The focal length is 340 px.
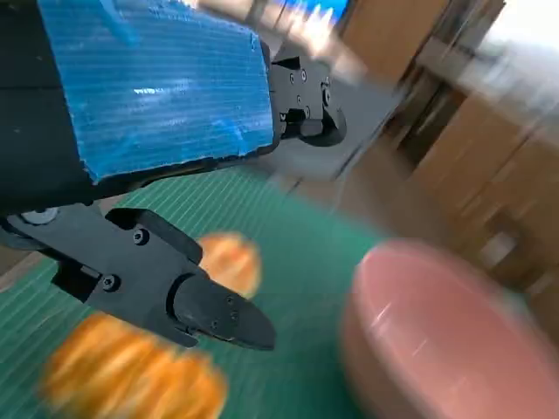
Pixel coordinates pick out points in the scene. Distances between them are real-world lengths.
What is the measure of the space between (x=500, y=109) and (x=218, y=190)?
2.27 meters

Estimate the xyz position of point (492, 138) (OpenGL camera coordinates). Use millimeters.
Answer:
(1315, 451, -2088)

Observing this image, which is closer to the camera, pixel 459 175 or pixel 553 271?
pixel 553 271

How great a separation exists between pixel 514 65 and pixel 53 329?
117.50 inches

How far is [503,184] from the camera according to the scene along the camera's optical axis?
1940 millimetres

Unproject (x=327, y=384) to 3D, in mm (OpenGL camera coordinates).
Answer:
(43, -152, -298)

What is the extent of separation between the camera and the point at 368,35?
2585mm

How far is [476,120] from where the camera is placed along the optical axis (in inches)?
88.34

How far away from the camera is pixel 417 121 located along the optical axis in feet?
10.05

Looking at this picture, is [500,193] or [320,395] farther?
[500,193]

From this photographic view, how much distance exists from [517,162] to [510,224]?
358 mm

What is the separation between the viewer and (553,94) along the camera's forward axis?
197.1 cm

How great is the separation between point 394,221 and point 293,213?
1.64 metres

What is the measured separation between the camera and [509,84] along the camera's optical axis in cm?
229.9

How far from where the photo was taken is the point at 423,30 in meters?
2.66

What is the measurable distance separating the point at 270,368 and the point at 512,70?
112.33 inches

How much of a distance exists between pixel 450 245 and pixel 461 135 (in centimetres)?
81.8

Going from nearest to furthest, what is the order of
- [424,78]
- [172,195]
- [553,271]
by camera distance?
1. [172,195]
2. [553,271]
3. [424,78]

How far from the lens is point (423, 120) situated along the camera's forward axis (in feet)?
9.82

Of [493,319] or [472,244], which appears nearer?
[493,319]

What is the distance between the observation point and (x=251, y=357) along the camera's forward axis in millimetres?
291

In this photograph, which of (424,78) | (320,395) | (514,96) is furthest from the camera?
(424,78)

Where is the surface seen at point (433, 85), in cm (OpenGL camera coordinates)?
(135.2, 110.2, -295.9)
